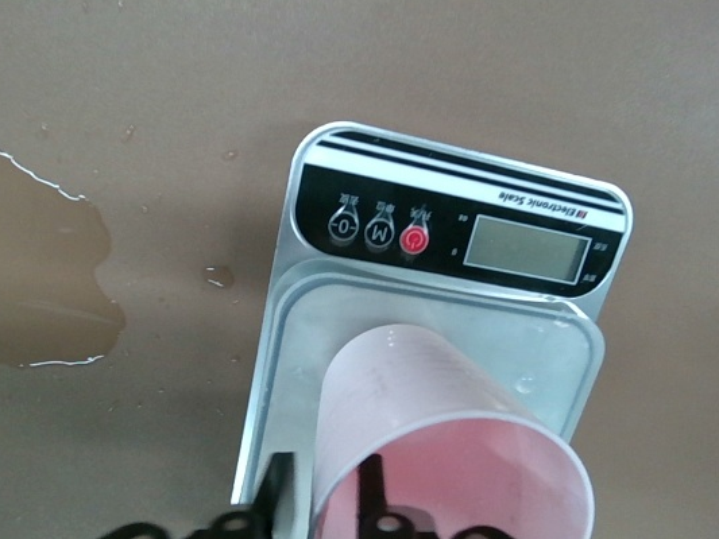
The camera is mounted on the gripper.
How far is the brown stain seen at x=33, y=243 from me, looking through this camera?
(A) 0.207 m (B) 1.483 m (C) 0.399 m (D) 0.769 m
A
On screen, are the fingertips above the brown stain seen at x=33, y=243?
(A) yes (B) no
B
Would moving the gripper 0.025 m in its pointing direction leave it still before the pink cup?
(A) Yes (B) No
A
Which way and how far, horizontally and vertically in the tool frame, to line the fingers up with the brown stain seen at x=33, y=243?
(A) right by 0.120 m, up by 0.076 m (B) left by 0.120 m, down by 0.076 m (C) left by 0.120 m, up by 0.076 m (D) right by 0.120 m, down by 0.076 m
C
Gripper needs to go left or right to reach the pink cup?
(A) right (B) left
A
